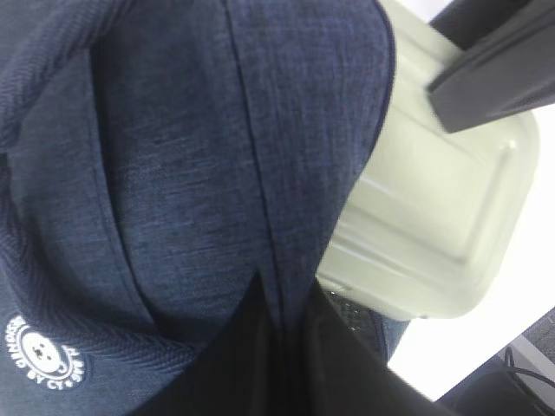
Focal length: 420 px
What depth does the camera see the point at 331,328 at?
A. 8.7 centimetres B. 18.4 centimetres
Answer: A
Guess how far the point at 245,345 is from the lens.
A. 8.2 centimetres B. 2.0 centimetres C. 1.0 centimetres D. 4.0 centimetres
Answer: A
What's the depth of the point at 251,297 in this frame?
A. 5.7 centimetres B. 10.0 centimetres C. 3.2 centimetres
Answer: B
